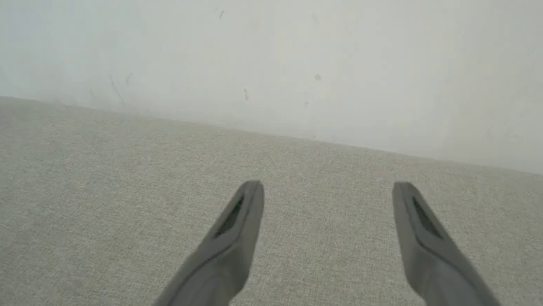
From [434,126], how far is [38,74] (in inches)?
29.57

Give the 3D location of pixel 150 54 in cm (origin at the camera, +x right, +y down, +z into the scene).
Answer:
(-20.3, -16.7, 62.1)

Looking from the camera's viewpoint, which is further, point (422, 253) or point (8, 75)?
point (8, 75)

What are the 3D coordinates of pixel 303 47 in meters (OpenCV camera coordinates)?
(0.049, -0.159, 0.521)

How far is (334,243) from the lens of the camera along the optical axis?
290 millimetres

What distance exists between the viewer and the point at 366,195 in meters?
0.345

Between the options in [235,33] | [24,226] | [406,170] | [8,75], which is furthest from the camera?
[8,75]

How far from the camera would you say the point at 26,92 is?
0.776m

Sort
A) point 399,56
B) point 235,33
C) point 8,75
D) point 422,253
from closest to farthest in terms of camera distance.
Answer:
point 422,253
point 399,56
point 235,33
point 8,75

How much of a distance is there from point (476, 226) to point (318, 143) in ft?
0.713

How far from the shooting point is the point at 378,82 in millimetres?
509

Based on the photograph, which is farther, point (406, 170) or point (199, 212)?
point (406, 170)

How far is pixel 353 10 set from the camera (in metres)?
0.467

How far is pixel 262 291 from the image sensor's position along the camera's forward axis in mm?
255

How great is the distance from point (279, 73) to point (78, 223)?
0.349 metres

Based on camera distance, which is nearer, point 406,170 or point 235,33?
point 406,170

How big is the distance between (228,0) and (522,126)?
0.483 metres

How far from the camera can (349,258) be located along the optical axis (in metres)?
0.276

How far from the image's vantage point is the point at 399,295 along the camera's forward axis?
0.803ft

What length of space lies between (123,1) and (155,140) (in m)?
0.278

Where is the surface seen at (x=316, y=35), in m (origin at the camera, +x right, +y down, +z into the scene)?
(0.066, -0.173, 0.504)

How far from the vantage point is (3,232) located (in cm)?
31.6

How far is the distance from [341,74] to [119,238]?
37.0cm
